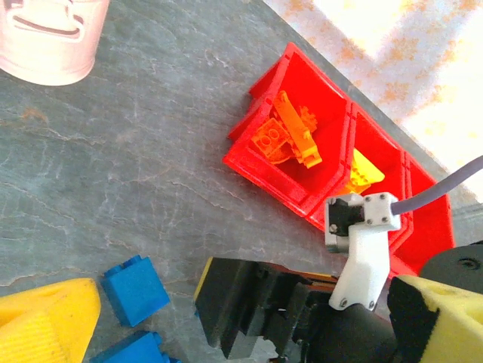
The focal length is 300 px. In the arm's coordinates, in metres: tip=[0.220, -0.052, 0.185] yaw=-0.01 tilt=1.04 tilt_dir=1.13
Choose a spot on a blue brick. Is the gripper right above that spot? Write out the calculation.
Blue brick: pixel (133, 287)
Spot straight below the gripper: (118, 310)
Offset right in the picture ≈ 0.007 m
Offset up in the picture ≈ 0.015 m
Picture right, in the arm's axes = (cos(yaw), sin(yaw)) = (cos(-0.01), sin(-0.01)) = (1.000, -0.010)
Picture up, in the arm's axes = (-sin(yaw), cos(yaw)) = (0.010, 1.000)
Move = offset right × picture right + offset up × picture up = 0.007 × (1.000, -0.010) + 0.015 × (0.010, 1.000) = (0.007, 0.015) m
Goal = tip + move = (0.220, -0.052) + (0.007, 0.015) = (0.227, -0.037) m
Distance to move = √(0.007² + 0.015²) = 0.017 m
Lined up (within 0.02 m)? 0.017 < 0.02, so yes
